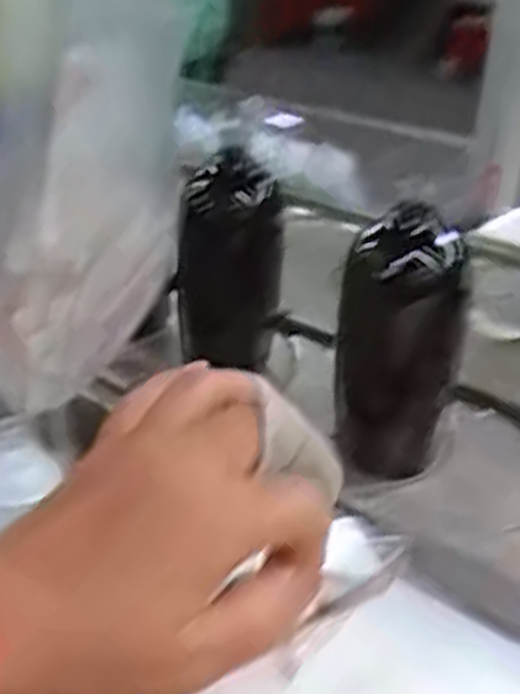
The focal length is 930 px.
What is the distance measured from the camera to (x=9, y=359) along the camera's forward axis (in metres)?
0.490

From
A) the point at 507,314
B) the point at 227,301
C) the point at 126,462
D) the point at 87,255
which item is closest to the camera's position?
the point at 126,462

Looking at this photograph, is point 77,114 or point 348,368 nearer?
point 77,114

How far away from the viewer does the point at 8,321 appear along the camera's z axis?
0.486m

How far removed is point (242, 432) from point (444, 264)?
0.344 metres

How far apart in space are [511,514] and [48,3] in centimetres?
42.4

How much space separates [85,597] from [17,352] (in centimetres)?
25.8

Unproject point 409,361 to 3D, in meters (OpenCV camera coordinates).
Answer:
(0.098, 0.010, 0.634)

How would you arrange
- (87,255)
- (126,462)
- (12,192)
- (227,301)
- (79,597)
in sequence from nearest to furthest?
(79,597)
(126,462)
(12,192)
(87,255)
(227,301)

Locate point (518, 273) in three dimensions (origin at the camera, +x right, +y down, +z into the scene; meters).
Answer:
(0.266, -0.075, 1.009)

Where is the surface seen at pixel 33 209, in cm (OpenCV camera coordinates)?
(-11.8, -7.2, 48.0)

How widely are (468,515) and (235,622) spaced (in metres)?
0.382

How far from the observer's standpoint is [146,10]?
0.495 meters

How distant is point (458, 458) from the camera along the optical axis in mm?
679

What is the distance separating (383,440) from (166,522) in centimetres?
40.5

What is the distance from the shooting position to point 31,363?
49.5 cm

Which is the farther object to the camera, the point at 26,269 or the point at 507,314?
the point at 507,314

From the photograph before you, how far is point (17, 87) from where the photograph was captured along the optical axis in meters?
0.448

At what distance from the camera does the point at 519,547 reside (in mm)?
602

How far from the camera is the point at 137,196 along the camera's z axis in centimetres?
54.3

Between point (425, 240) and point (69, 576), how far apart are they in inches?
15.85

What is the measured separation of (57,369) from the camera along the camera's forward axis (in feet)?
1.705
